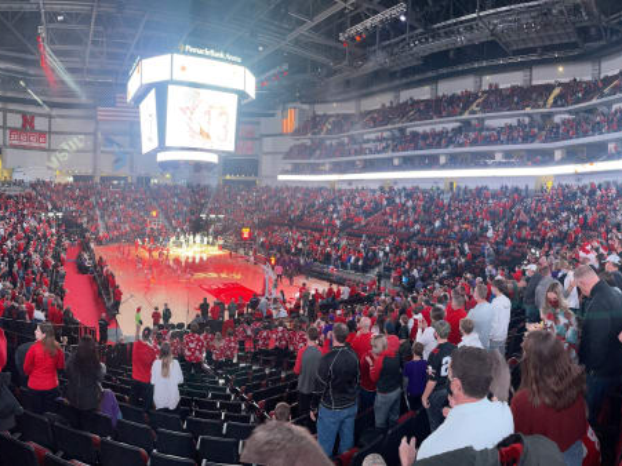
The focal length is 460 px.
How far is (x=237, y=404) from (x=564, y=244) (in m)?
16.9

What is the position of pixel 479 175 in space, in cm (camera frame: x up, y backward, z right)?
(456, -3727, 1339)

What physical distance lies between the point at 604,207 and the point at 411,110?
2470 cm

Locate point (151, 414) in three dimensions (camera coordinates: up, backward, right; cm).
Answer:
(-224, -570, -198)

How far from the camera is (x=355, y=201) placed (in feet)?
125

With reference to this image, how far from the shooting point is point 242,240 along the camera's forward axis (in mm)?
35684

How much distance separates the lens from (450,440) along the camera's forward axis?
2201 millimetres

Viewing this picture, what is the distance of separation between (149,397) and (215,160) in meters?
23.4

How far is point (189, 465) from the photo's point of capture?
3.70 m

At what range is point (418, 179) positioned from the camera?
4289 cm

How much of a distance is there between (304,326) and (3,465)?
10441 mm

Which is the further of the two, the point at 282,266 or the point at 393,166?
the point at 393,166

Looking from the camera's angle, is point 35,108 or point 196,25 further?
point 35,108

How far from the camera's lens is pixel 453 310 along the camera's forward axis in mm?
6890

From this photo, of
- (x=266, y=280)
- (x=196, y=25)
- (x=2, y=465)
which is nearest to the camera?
(x=2, y=465)

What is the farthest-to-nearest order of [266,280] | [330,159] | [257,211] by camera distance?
[330,159], [257,211], [266,280]

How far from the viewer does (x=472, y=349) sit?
242 centimetres

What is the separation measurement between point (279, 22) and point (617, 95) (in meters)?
22.1

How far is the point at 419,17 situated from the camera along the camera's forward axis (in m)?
33.2

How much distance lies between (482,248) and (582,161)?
1344 cm

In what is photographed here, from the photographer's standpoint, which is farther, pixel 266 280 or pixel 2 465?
pixel 266 280

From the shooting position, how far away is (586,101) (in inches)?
1250

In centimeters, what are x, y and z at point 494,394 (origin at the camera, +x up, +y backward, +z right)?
(-89, -256, 100)
